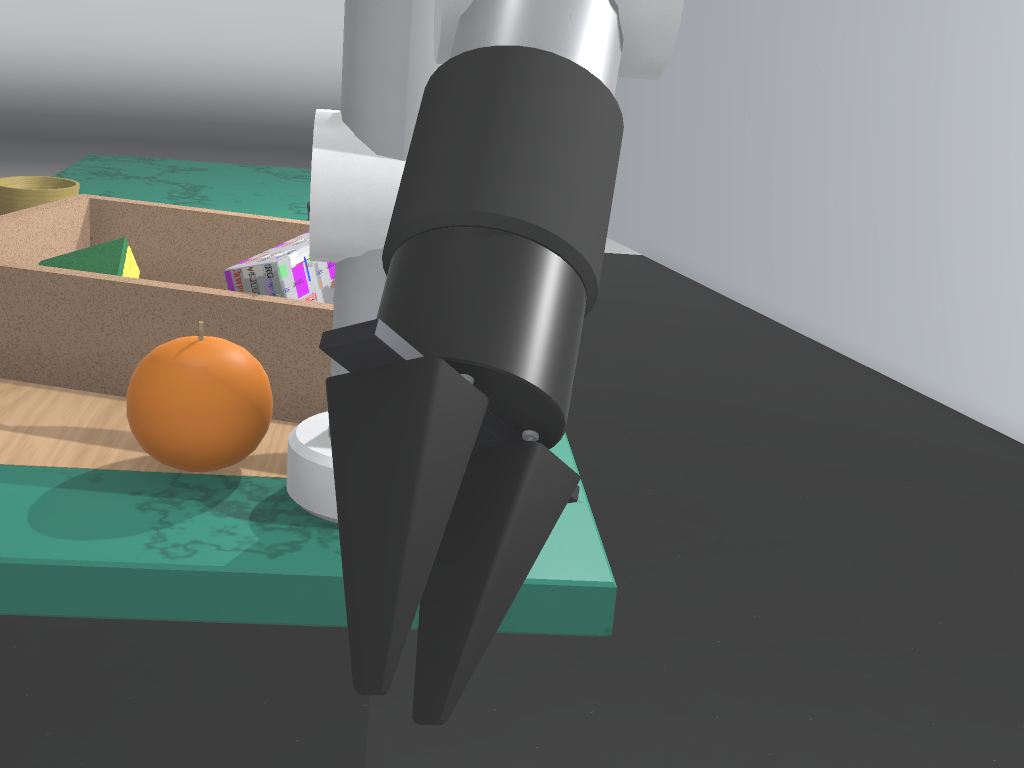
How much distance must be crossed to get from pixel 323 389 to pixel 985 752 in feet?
4.989

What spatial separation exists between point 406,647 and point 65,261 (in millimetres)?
1291

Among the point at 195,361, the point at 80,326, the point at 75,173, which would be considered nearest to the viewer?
the point at 195,361

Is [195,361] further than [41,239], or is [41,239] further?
[41,239]

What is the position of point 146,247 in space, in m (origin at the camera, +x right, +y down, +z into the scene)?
(-0.299, -0.112, 1.084)

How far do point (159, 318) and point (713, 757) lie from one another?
132.3 cm

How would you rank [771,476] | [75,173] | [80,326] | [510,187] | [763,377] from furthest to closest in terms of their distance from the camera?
[763,377]
[771,476]
[75,173]
[80,326]
[510,187]

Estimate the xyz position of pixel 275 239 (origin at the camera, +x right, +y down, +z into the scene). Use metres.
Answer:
(-0.189, -0.115, 1.057)

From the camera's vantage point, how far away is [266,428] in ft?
2.393

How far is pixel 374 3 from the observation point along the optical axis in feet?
1.999

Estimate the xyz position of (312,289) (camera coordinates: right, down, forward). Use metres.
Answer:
(-0.131, -0.062, 0.873)

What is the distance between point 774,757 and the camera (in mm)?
1913

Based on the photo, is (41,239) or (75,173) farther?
(75,173)

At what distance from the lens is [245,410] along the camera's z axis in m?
0.706

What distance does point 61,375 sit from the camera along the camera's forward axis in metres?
0.849

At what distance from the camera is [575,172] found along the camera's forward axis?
40.3cm

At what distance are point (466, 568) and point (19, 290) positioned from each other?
0.563 m

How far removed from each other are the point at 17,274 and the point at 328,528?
1.008ft

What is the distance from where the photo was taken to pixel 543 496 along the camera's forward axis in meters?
0.387

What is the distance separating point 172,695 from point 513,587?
1.692m

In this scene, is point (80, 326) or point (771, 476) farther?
point (771, 476)

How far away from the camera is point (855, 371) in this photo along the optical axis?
3961mm

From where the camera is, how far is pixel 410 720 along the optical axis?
1931 millimetres
